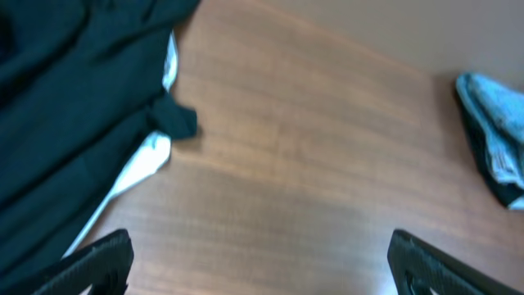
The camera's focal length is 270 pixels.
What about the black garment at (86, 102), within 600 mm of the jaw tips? Yes.
